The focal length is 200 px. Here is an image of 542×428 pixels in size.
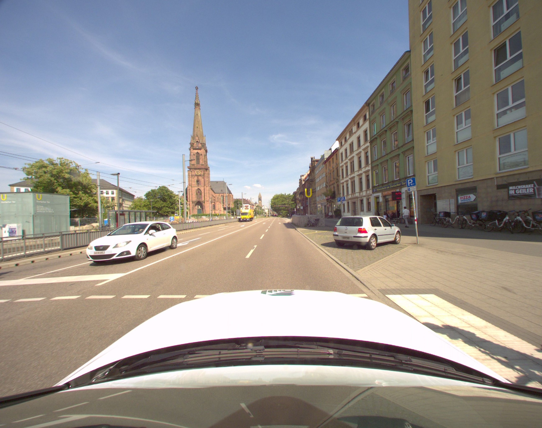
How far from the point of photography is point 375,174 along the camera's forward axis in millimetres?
28341

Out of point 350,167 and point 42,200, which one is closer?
point 42,200

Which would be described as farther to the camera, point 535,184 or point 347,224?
point 535,184

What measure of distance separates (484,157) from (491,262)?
38.0 feet

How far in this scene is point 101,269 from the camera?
6195 mm

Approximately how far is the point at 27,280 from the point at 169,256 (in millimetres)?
3460

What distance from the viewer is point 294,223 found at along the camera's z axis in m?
29.8

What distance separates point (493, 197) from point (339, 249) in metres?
12.2

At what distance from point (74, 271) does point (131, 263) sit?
4.60 feet

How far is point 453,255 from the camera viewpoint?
22.6 feet

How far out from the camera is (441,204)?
1689 centimetres

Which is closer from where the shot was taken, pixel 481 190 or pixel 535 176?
pixel 535 176

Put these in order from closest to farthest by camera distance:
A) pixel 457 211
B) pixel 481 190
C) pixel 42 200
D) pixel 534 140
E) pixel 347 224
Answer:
pixel 347 224, pixel 534 140, pixel 481 190, pixel 457 211, pixel 42 200

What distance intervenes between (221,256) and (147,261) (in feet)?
7.93

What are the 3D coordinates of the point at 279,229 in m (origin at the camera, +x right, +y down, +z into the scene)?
(0.56, 1.74, 21.79)

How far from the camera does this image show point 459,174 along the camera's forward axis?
50.1 feet

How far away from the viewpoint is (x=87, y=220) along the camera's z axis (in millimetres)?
69918

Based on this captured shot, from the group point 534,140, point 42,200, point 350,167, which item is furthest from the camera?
point 350,167

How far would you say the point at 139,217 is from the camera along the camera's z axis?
31.6 metres

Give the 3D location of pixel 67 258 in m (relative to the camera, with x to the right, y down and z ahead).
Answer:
(-9.10, 1.99, 8.90)

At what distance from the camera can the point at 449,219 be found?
15225 mm

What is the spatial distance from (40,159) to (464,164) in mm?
93795

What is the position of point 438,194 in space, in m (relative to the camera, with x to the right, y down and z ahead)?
(13.84, -1.50, 17.12)
